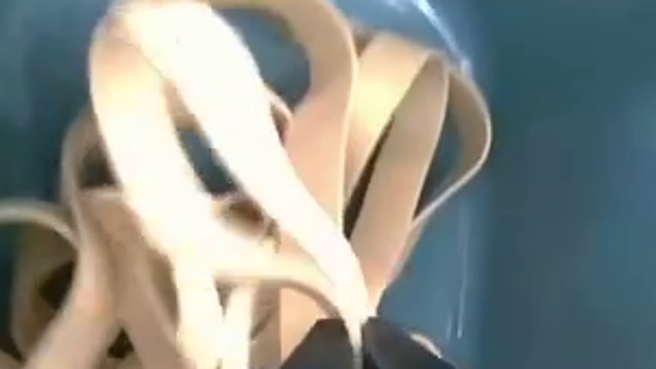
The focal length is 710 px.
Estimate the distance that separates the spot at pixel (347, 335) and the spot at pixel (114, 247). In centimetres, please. about 6.8 cm
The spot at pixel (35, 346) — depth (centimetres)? about 16.0 cm
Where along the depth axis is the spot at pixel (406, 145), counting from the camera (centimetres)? about 20.1 cm
